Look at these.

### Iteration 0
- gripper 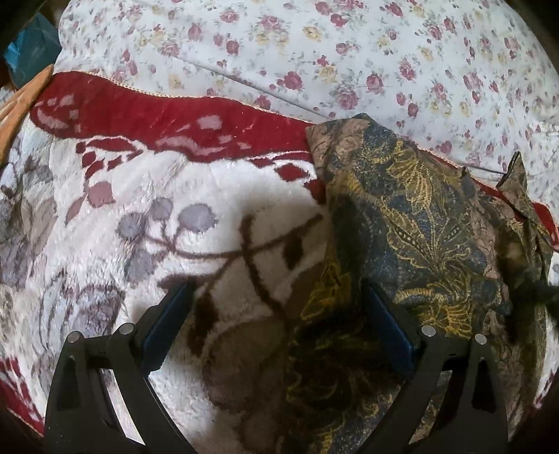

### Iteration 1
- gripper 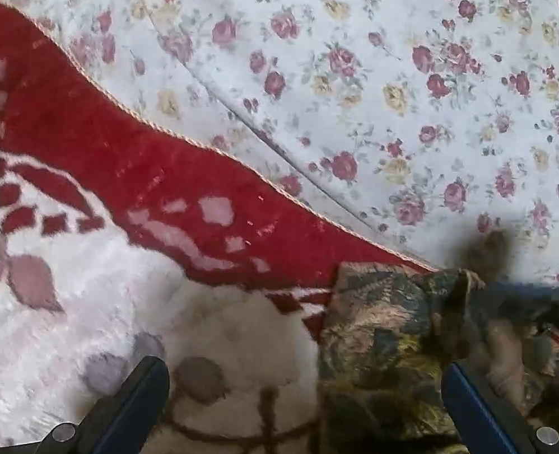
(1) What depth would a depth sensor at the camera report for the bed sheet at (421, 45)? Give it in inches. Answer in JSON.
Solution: {"estimate_in": 10.8}
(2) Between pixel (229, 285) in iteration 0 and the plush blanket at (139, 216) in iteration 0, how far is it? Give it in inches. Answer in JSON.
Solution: {"estimate_in": 3.2}
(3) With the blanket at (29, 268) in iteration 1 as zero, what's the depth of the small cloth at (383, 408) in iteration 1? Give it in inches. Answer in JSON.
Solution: {"estimate_in": -1.1}
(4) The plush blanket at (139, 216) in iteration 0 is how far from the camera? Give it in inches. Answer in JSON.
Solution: {"estimate_in": 5.1}
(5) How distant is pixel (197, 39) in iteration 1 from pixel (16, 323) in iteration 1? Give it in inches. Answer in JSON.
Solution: {"estimate_in": 10.5}
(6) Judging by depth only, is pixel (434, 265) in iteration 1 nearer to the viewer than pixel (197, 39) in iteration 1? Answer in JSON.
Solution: {"estimate": false}
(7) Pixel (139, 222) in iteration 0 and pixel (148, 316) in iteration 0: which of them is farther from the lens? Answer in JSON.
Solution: {"estimate": "pixel (139, 222) in iteration 0"}
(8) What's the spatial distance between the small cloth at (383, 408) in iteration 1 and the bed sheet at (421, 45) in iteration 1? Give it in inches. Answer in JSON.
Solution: {"estimate_in": 12.0}
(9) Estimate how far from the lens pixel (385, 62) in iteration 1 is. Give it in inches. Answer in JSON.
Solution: {"estimate_in": 11.1}
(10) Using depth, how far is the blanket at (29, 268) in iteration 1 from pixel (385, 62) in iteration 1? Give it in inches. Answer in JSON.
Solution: {"estimate_in": 12.8}
